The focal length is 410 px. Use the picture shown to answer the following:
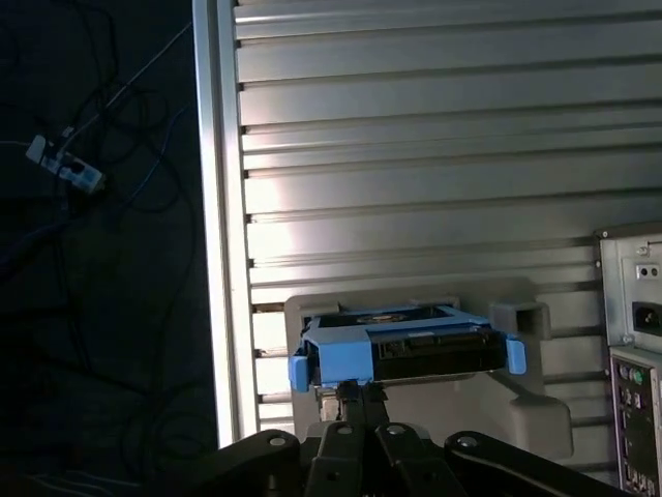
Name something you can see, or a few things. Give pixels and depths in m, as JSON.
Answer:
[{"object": "grey cradle", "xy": [528, 415], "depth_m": 0.214}, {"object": "ribbed table", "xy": [414, 155], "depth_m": 0.362}]

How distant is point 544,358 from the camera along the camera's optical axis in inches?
14.02

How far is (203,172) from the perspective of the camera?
1.191ft

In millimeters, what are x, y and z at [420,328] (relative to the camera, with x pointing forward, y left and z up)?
(229, -50, -42)

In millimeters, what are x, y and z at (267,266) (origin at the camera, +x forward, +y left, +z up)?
(362, 56, -11)

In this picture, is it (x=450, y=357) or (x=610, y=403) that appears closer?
(x=450, y=357)

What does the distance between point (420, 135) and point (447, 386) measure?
0.723ft

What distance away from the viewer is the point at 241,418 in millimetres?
358

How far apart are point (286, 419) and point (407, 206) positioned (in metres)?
0.215

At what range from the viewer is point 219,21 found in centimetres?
36.5

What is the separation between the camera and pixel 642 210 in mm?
359

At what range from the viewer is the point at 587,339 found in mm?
356

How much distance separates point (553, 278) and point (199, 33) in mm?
384

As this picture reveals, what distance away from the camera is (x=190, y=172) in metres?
1.184

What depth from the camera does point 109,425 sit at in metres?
1.167

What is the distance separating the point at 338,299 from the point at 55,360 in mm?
1167

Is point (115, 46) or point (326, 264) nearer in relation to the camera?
point (326, 264)

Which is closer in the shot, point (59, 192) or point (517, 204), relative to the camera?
point (517, 204)
